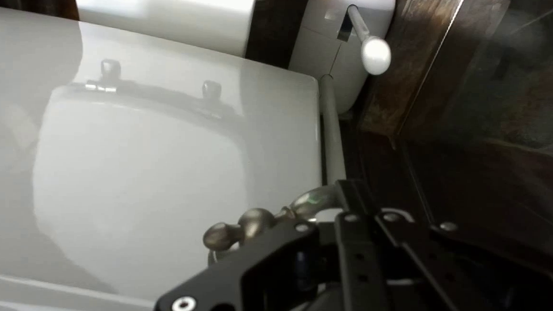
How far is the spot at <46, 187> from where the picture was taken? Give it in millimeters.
198 millimeters.
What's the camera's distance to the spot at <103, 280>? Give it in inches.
6.2 inches.
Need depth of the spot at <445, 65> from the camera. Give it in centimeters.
61.3 centimeters.
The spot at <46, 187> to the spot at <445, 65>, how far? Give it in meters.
0.622 meters.
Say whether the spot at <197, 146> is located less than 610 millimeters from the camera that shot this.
Yes.
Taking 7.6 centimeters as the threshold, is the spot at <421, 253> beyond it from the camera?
Yes.
